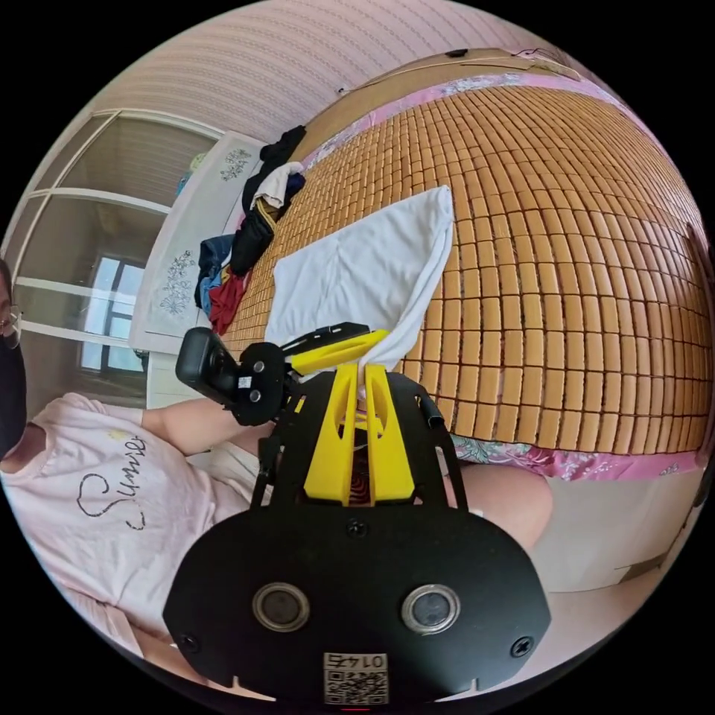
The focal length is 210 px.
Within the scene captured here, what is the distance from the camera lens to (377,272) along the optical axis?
320mm

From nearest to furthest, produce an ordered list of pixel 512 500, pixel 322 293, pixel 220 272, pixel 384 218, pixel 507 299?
pixel 512 500 < pixel 507 299 < pixel 384 218 < pixel 322 293 < pixel 220 272

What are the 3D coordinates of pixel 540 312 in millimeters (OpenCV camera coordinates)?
(202, -59, 176)

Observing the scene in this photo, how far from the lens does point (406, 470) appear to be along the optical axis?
0.064 meters

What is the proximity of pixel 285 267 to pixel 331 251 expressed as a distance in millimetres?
183

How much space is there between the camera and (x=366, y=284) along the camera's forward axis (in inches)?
13.11

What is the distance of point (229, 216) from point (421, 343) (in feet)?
5.211

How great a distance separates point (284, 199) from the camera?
612 millimetres

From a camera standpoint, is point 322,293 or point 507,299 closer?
point 507,299

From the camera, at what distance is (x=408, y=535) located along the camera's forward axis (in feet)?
0.137

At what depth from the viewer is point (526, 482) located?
170mm

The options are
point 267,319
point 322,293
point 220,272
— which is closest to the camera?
point 322,293

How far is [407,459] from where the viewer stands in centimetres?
6.7

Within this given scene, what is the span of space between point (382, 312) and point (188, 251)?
1421 millimetres

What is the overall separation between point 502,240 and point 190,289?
4.921 ft

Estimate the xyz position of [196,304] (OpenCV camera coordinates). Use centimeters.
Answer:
(-93.7, -34.8, 95.1)

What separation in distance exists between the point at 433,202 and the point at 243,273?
83.3 centimetres

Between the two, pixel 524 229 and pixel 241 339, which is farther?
pixel 241 339

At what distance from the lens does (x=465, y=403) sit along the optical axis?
22.6cm

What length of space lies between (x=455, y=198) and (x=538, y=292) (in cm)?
19.8

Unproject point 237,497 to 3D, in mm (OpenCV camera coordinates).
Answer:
(-238, 258, 315)

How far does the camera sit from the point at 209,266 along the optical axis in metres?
0.813

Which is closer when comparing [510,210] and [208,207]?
[510,210]
